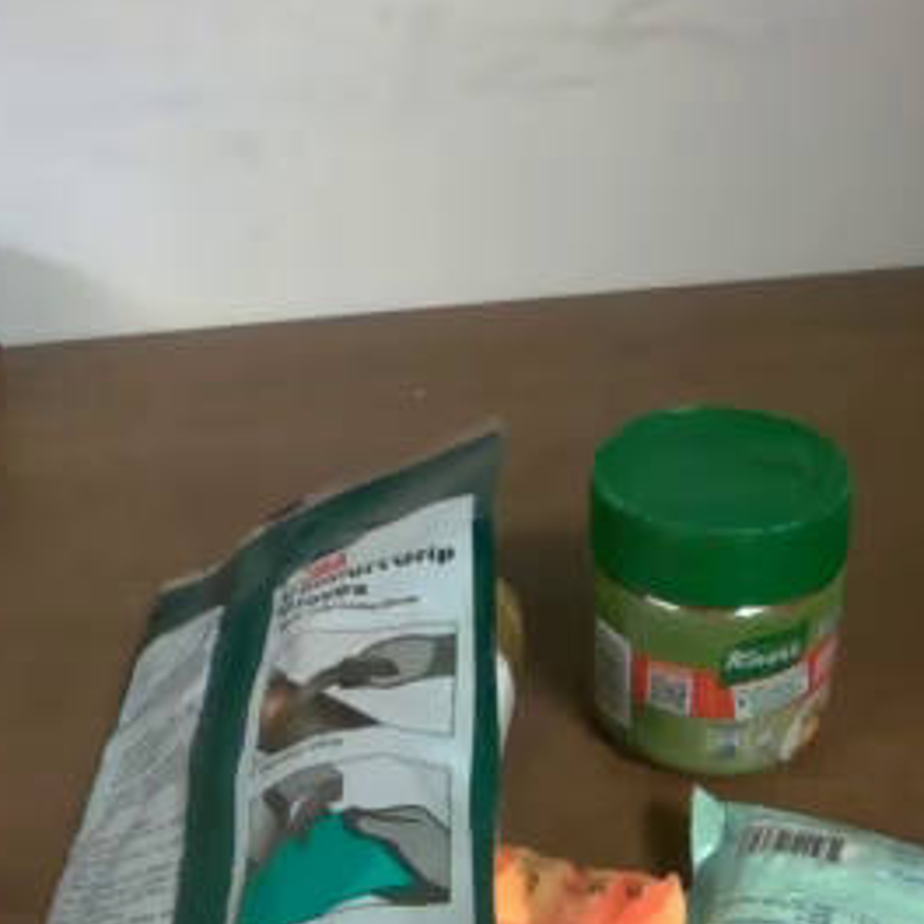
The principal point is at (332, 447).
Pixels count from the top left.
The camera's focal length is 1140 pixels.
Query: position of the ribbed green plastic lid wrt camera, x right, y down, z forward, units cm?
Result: 9.8, 0.8, 28.7
